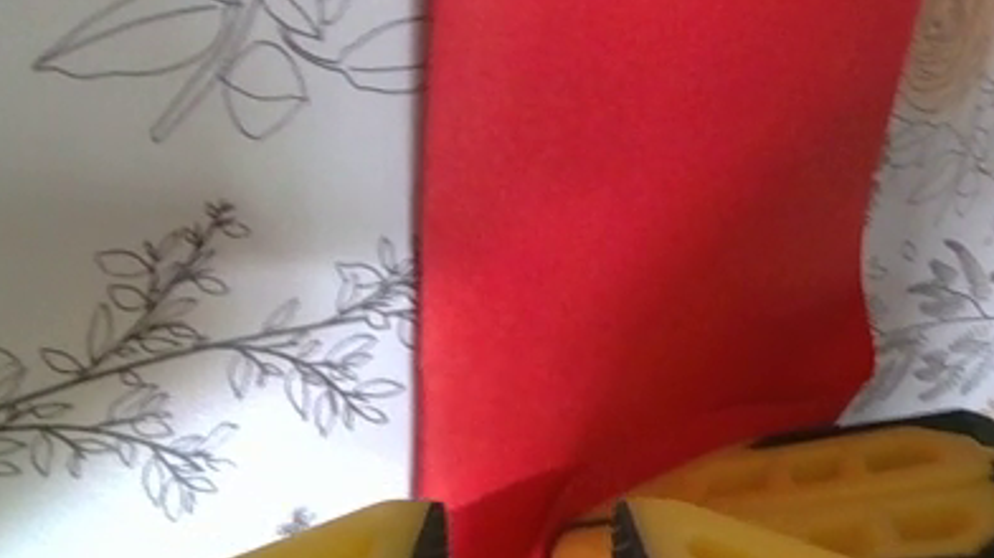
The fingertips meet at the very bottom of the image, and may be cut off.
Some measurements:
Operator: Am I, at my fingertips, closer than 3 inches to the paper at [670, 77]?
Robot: Yes
